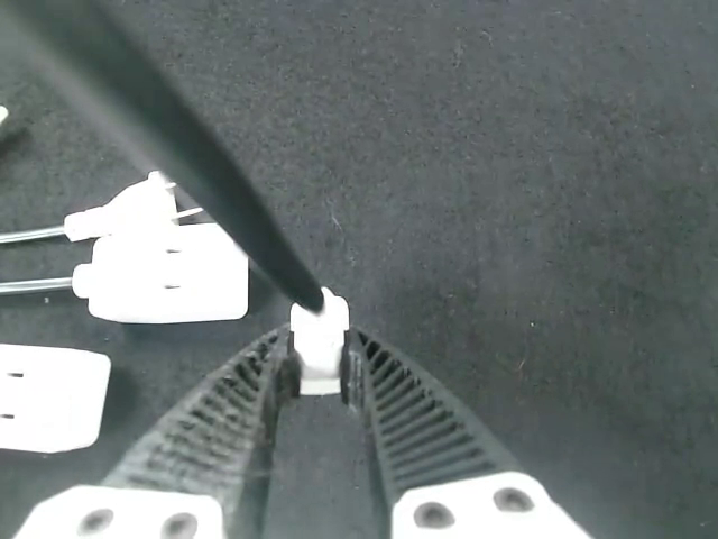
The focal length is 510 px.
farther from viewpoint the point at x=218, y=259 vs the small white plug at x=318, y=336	The point at x=218, y=259
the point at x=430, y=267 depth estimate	7.4in
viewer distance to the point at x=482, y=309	7.3in
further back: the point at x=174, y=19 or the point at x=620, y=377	The point at x=174, y=19
